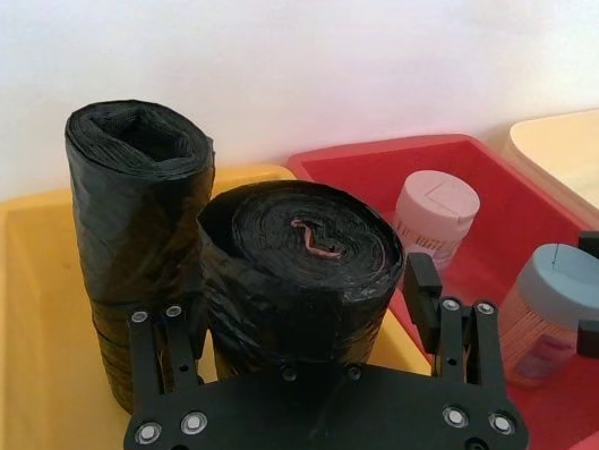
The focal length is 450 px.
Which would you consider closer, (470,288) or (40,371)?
(40,371)

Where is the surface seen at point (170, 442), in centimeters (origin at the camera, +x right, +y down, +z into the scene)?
(-2.8, 4.8, 9.7)

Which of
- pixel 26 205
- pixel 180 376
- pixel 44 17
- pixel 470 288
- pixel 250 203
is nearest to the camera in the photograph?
pixel 180 376

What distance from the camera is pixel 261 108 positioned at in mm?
292

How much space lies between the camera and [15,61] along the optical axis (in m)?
0.210

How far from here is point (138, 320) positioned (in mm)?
139

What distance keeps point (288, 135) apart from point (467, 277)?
19.4 centimetres

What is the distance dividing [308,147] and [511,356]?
0.645 feet

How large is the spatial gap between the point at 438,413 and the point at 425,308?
49 mm

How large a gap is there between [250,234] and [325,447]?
0.060 meters

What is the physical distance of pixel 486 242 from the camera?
397 millimetres

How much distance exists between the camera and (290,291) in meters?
0.101

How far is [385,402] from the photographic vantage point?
10.6cm

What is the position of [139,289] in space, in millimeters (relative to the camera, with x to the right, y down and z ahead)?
(-58, 23, 161)

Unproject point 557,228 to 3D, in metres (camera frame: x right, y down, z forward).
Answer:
(0.200, 0.003, 0.345)

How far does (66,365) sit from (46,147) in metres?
0.123

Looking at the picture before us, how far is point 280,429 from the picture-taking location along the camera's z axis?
0.332ft

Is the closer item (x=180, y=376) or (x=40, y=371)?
(x=180, y=376)

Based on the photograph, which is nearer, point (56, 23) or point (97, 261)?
point (97, 261)

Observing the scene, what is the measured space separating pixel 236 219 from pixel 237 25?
0.163 metres

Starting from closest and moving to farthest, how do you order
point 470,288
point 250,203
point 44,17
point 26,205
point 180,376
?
point 180,376 → point 250,203 → point 44,17 → point 26,205 → point 470,288

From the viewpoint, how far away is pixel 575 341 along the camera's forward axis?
0.251 meters

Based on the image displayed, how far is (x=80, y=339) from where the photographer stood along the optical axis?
26.5 cm
